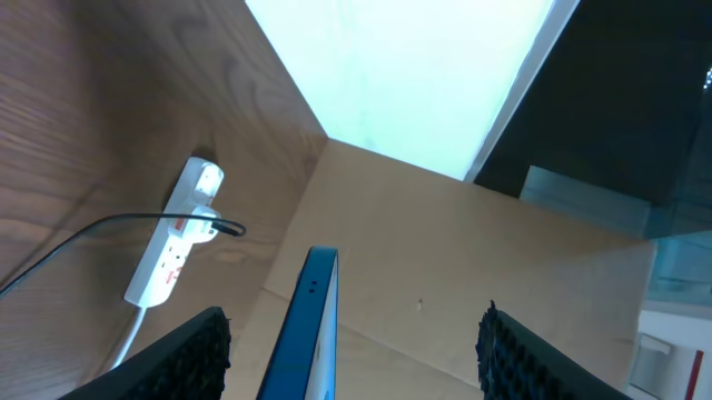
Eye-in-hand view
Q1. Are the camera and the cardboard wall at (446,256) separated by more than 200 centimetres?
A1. No

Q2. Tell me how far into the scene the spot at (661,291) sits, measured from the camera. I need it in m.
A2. Approximately 2.646 metres.

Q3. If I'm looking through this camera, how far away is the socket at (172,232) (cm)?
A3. Looks like 45.0 centimetres.

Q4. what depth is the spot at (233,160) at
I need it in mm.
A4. 579 millimetres.

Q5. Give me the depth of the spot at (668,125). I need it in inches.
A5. Close to 24.2 inches.

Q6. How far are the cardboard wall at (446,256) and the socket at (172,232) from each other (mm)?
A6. 565 millimetres or so.

